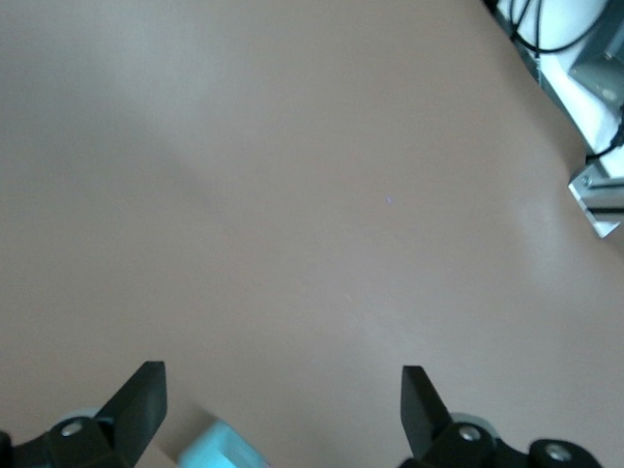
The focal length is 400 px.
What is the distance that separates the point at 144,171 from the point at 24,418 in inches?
10.89

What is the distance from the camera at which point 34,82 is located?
1.264 ft

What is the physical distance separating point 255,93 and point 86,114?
0.168m

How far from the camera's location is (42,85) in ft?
1.268

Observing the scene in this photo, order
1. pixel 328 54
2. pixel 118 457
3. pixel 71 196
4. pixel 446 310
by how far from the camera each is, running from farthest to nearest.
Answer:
1. pixel 446 310
2. pixel 328 54
3. pixel 71 196
4. pixel 118 457

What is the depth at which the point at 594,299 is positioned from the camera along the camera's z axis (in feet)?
1.607

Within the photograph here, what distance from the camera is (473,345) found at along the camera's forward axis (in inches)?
18.42

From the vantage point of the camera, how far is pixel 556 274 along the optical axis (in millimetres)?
480

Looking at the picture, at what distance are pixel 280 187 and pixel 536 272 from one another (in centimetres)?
31.9

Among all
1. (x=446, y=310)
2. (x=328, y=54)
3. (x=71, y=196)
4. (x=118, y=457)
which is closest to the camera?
(x=118, y=457)

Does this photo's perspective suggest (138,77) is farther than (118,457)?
Yes

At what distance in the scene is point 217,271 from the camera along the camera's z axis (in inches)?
16.53

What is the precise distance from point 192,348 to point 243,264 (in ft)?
0.337

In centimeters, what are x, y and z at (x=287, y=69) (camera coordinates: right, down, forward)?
(-2.6, -17.3, 42.1)

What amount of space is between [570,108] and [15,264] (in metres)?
0.631

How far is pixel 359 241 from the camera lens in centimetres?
44.1

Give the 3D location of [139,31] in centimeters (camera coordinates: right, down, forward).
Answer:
(-17.3, -20.2, 39.7)

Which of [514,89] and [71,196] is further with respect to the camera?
[514,89]

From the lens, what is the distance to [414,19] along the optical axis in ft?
1.441

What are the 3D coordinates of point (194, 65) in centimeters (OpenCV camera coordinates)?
(-12.0, -17.2, 40.6)

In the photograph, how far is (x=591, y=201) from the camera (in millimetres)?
466

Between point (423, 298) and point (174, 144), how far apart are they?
0.318 m
